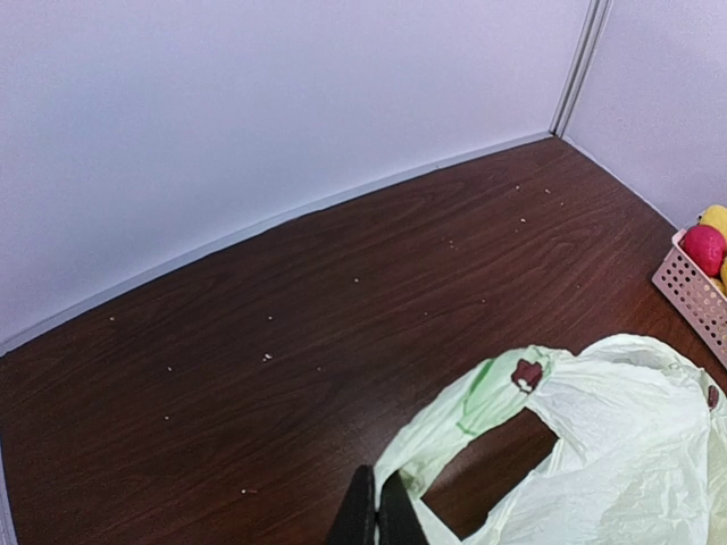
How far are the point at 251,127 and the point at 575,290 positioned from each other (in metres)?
0.462

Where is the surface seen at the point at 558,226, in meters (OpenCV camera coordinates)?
(0.289, -0.089, 0.545)

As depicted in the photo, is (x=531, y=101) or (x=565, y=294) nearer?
(x=565, y=294)

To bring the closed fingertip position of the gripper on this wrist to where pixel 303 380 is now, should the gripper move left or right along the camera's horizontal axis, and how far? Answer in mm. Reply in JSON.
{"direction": "left", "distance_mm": 70}

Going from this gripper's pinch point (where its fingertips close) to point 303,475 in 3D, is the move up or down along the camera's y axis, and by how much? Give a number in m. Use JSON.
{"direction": "down", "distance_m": 0.119}

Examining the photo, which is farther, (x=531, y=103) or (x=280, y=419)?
(x=531, y=103)

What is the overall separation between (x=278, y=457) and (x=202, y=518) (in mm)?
94

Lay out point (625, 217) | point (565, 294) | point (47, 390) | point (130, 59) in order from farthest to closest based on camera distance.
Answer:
point (625, 217)
point (565, 294)
point (47, 390)
point (130, 59)

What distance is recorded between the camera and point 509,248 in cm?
50.5

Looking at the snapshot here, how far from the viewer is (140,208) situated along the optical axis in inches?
15.49

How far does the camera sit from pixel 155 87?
31.3 centimetres

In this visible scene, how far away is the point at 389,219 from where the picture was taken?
0.523m

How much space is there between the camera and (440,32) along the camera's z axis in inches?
17.79

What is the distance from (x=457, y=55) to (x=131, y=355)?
1.959 feet

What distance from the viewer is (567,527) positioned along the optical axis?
7.36 inches

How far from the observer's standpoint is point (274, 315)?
0.415 metres

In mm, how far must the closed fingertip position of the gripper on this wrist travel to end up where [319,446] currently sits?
260

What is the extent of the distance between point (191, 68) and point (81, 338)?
13.31 inches

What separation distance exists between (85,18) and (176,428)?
0.403 m

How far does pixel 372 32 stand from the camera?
0.406 m

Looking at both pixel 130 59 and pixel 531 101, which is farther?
pixel 531 101

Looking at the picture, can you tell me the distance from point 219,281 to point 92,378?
0.642 ft

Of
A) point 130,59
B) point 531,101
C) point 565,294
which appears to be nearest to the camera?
point 130,59

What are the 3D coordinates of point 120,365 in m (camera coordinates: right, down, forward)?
(-0.282, 0.091, 0.357)

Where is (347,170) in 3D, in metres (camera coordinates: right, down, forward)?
(-0.039, -0.167, 0.547)

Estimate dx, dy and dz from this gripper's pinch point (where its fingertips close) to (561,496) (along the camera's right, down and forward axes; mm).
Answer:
(119, 83, 105)

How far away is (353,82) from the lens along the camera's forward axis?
1.462 ft
